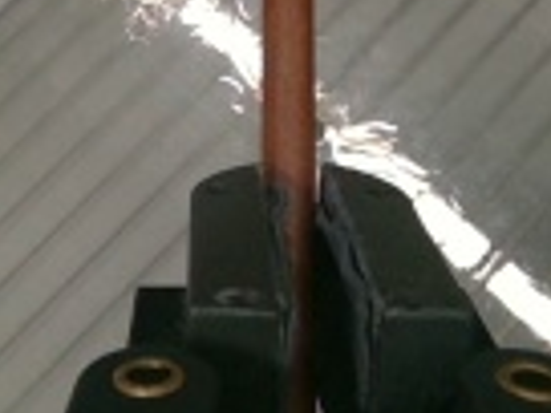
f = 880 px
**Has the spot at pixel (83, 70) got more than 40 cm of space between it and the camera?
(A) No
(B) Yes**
(A)

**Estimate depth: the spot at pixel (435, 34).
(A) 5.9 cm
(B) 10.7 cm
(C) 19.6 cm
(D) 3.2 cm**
(C)

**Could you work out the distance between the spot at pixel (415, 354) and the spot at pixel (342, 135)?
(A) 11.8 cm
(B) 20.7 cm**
(A)

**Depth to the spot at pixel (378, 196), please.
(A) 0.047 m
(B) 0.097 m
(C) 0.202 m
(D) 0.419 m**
(B)

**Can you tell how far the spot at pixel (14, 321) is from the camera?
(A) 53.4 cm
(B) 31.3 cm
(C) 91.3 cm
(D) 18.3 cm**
(D)

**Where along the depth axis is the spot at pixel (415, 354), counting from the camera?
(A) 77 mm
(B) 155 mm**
(A)

